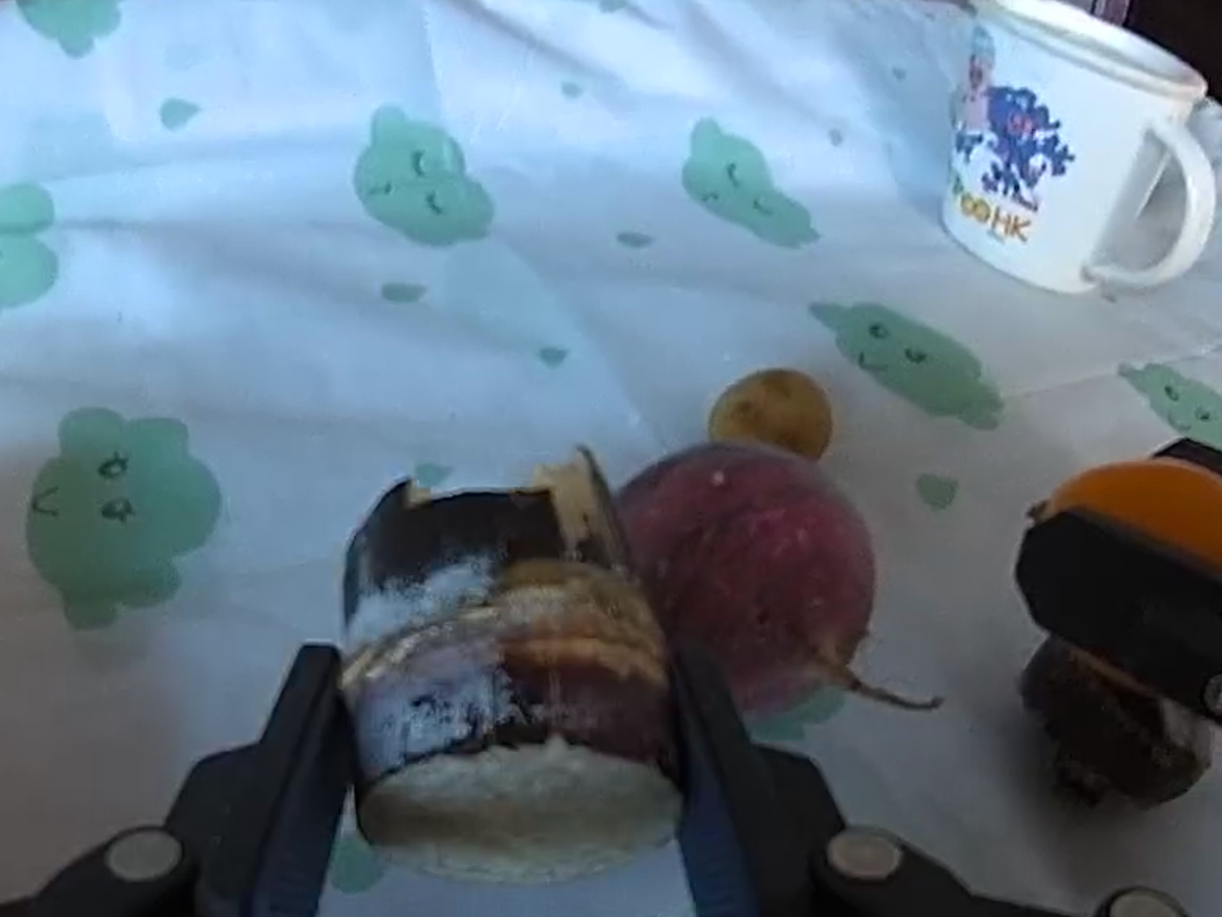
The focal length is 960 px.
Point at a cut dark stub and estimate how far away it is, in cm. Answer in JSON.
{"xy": [511, 686], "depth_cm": 9.3}
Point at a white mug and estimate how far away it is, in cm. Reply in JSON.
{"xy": [1070, 117], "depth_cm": 27.9}
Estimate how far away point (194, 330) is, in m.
0.250
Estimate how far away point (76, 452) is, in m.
0.210
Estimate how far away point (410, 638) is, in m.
0.100
